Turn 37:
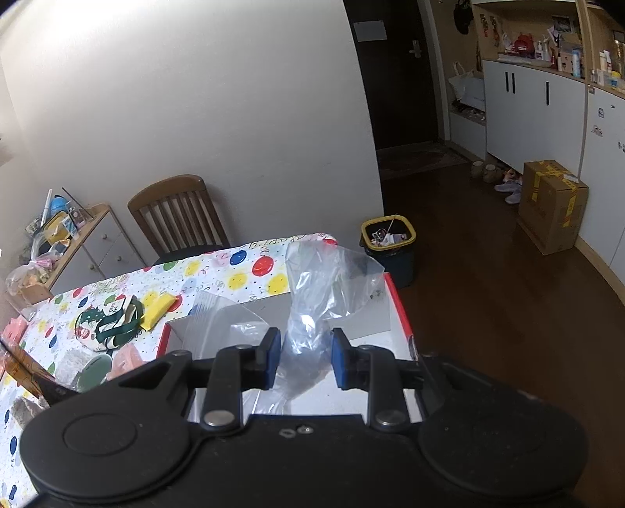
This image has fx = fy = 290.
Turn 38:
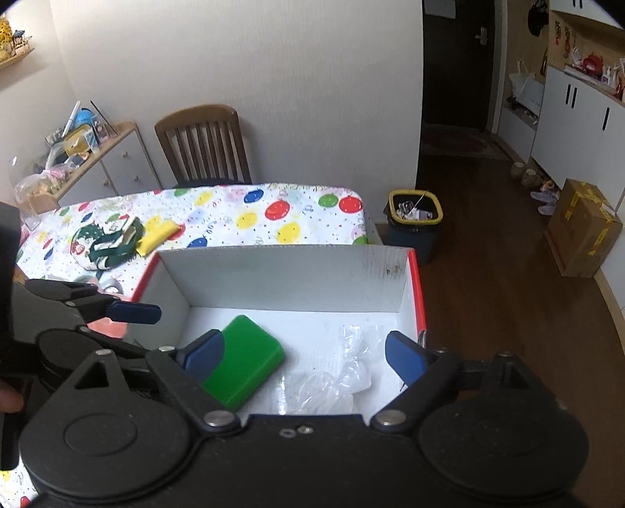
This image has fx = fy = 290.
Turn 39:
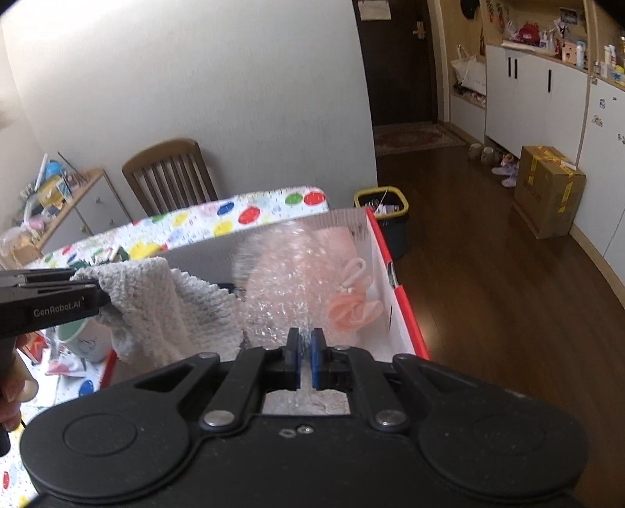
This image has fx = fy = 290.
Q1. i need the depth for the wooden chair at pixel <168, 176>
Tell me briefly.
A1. Maybe 1215 mm.

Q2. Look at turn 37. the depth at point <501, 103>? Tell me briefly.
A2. Close to 1489 mm.

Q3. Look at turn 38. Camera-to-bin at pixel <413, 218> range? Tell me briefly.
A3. Approximately 1216 mm.

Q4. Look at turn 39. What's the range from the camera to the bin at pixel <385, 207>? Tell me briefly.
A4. 1318 mm or so.

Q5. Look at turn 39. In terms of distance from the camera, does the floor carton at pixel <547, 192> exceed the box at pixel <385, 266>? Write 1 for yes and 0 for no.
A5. 1

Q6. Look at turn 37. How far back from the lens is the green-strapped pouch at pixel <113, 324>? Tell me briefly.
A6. Its depth is about 503 mm.

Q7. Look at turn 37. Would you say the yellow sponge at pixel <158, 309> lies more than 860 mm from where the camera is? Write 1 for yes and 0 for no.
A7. 0

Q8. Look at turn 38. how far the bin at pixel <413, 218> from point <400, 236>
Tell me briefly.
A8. Somewhere around 107 mm.

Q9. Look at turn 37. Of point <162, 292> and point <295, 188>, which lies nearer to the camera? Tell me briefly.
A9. Point <162, 292> is the nearer one.

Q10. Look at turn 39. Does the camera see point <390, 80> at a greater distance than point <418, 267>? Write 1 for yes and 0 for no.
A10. 1

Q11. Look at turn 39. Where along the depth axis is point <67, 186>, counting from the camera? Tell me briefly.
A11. 950 mm from the camera.

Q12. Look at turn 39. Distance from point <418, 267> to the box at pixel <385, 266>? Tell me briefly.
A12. approx 1181 mm

